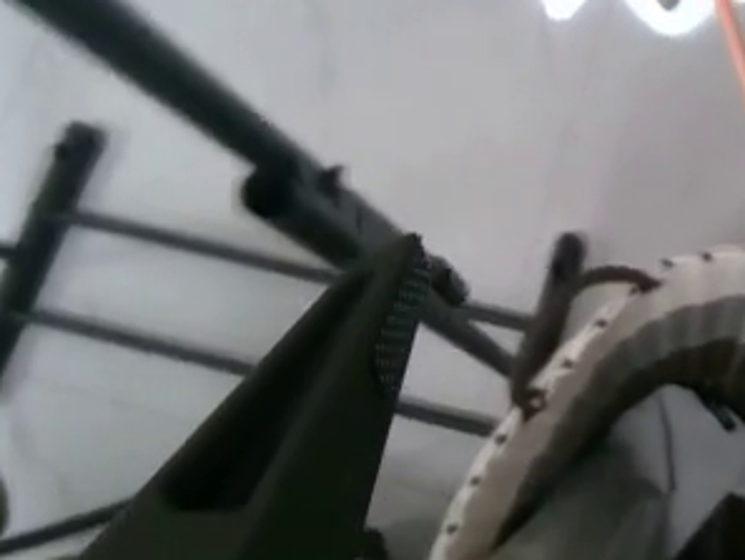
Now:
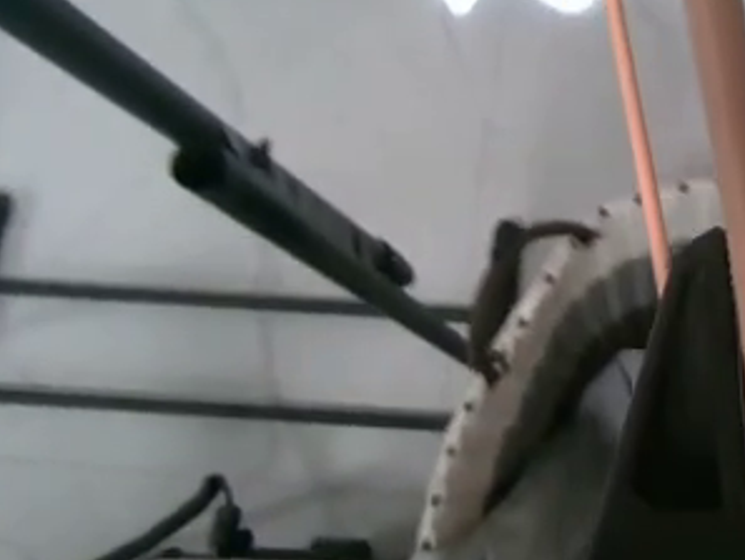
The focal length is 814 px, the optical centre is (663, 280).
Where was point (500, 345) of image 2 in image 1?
[541, 382]
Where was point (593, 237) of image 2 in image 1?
[653, 285]
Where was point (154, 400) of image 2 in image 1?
[204, 353]
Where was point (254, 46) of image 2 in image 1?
[355, 22]
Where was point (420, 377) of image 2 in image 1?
[460, 375]
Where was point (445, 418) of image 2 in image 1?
[479, 425]
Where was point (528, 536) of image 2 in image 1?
out of view
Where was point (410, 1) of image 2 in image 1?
out of view
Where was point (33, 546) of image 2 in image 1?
[71, 474]
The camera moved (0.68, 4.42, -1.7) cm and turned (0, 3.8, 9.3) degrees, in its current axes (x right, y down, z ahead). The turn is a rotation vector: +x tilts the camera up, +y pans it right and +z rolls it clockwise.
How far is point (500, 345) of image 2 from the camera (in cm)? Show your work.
In image 1: (541, 382)
Lens distortion: small
With the camera's turn undone = (541, 382) rotated by (0, -3.8, -9.3) degrees = (504, 406)
Parallax in y = 406 − 345 = 61 px
Pixels from centre = 406 − 280 = 126 px
Depth = (focal length × move down − pixels from centre × move ahead) / parallax = (814 × 4.42 − 126 × (-1.7)) / 61 = (3597.88 − (-214.2)) / 61 = 3812.08 / 61 = 62.5 cm
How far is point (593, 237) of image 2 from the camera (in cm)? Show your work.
In image 1: (653, 285)
Lens distortion: small
With the camera's turn undone = (653, 285) rotated by (0, -3.8, -9.3) degrees = (600, 291)
Parallax in y = 291 − 237 = 54 px
Pixels from centre = 291 − 280 = 11 px
Depth = (focal length × move down − pixels from centre × move ahead) / parallax = (814 × 4.42 − 11 × (-1.7)) / 54 = (3597.88 − (-18.7)) / 54 = 3616.58 / 54 = 67.0 cm
